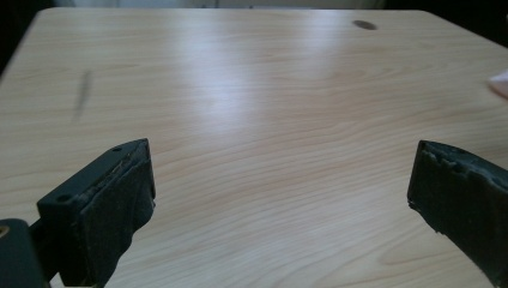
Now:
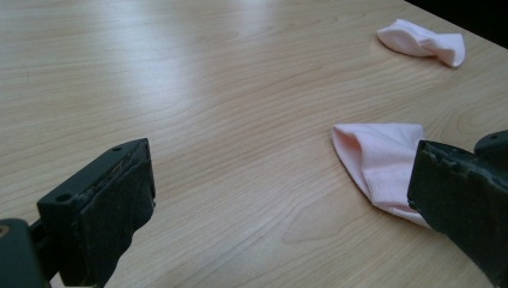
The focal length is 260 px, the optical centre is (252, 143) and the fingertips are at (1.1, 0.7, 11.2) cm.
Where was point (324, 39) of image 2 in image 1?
[438, 82]
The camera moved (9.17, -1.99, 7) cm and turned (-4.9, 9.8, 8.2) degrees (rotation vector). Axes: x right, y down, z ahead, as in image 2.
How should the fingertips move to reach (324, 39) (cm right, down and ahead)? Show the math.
Same point in image 1: (438, 82)
Lens distortion: small
With the camera's turn undone = (438, 82) rotated by (4.9, -9.8, -8.2) degrees = (371, 44)
Shift in x = 371 − 324 = 47 px
Pixels from centre = 371 − 252 = 119 px
Depth = (focal length × move right − pixels from centre × move ahead) ÷ shift = (260 × 9.17 − 119 × 7) ÷ 47 = (2384.2 − 833) ÷ 47 = 1551.2 ÷ 47 = 33.0 cm
Right of the camera = (x − centre x) × depth ÷ focal length = (324 − 252) × 33.0 ÷ 260 = 9.1 cm
Down from the camera = (y − centre y) × depth ÷ focal length = (39 − 143) × 33.0 ÷ 260 = -13.2 cm
Offset = (right, down, depth) − fingertips = (9.1, -13.2, 33.0) − (1.1, 0.7, 11.2) = (8.0, -13.9, 21.8) cm
Between the fingers? no
